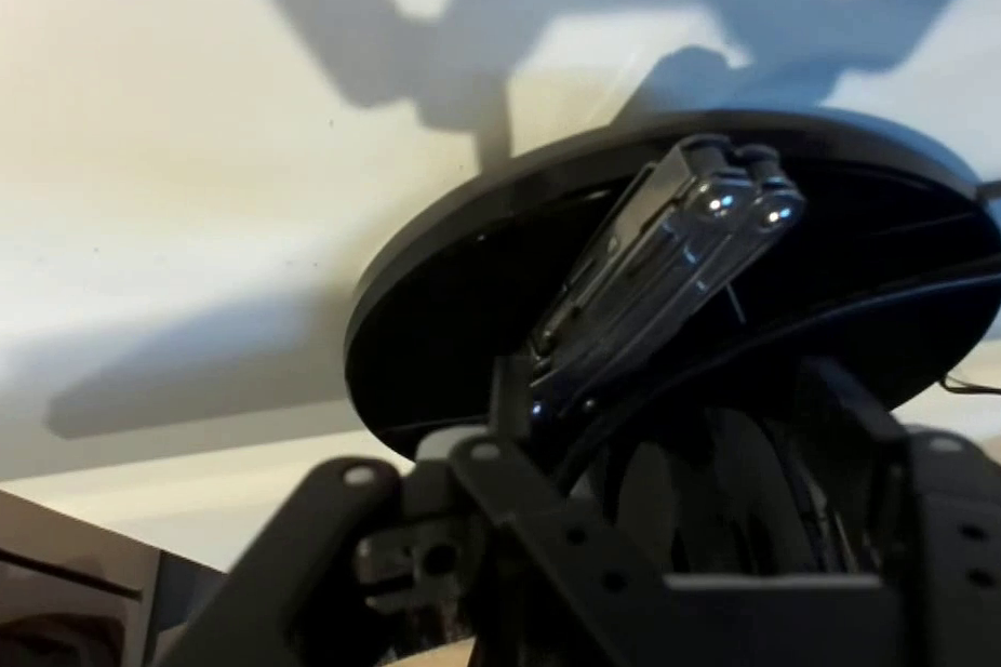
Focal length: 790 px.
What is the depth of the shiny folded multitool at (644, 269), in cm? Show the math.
Actual size ≈ 3.0 cm
Edges: (605, 227), (689, 319)
Apparent size = √((689 - 605)² + (319 - 227)²) = 125 px
Depth = focal length × actual size / apparent size = 790 × 3.0 / 125 = 19.0 cm
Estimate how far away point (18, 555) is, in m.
1.453
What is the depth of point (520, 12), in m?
0.161
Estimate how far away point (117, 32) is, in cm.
15.6
